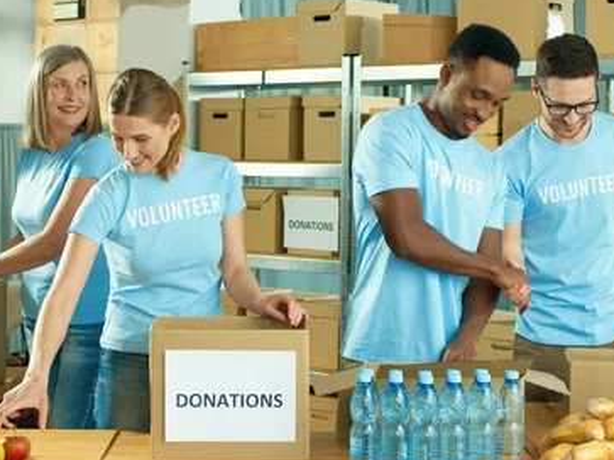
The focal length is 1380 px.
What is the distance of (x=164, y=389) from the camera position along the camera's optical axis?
111 inches

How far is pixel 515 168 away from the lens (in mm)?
3701

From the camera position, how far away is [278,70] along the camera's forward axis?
242 inches

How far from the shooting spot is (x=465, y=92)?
128 inches

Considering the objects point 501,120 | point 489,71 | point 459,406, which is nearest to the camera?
point 459,406

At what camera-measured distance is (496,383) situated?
2967 mm

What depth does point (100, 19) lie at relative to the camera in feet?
29.2

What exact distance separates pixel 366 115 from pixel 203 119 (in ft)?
2.79

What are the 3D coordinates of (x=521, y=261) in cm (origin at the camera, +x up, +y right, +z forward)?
(-8, 56, 364)

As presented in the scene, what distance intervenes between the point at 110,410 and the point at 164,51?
3368mm

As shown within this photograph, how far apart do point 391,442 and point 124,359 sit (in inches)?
30.4

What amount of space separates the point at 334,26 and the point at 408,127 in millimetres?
2712

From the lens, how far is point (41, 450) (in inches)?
118

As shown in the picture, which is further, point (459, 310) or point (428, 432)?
point (459, 310)

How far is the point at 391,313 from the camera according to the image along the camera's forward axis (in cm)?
336

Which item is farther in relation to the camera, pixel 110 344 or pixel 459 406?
pixel 110 344

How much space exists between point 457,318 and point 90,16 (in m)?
6.05

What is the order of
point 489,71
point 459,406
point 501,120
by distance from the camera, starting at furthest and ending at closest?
point 501,120, point 489,71, point 459,406

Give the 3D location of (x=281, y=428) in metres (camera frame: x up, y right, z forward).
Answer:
(-0.41, -0.05, 2.86)

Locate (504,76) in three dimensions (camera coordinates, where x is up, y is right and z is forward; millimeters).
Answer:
(358, 463, 3250)

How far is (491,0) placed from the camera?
5484mm

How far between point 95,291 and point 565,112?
132 cm

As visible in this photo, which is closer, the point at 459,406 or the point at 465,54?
the point at 459,406
